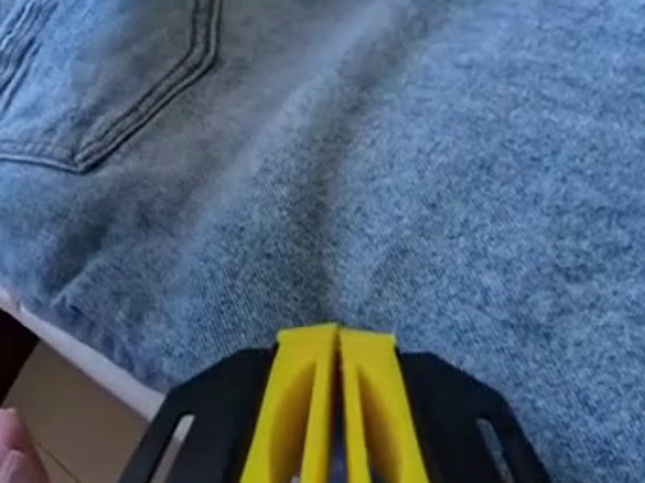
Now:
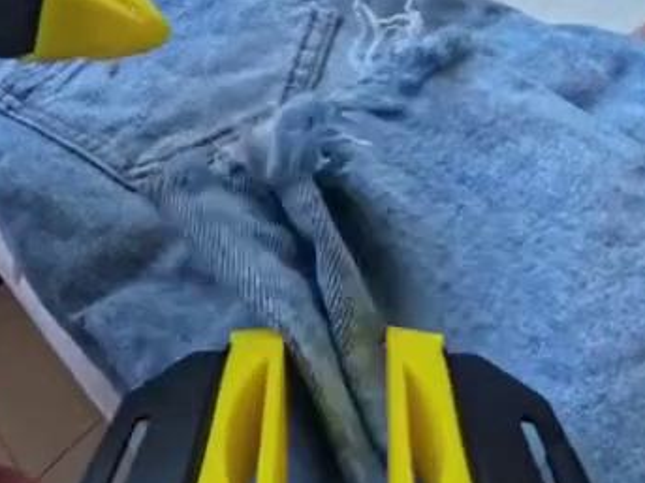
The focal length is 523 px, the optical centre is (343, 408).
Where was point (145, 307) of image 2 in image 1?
[115, 265]
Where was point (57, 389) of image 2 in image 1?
[114, 417]
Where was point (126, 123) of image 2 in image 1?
[62, 119]
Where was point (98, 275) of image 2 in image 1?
[70, 255]
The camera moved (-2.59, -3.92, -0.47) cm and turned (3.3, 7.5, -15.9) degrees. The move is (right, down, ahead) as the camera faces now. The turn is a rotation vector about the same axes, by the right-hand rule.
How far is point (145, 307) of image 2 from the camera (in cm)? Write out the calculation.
Same point in image 1: (115, 265)
Lens distortion: too large to triangulate
Estimated depth ~ 21.7 cm
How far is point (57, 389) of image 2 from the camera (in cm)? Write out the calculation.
Same point in image 1: (114, 417)
Lens distortion: too large to triangulate
Estimated depth ~ 104.4 cm
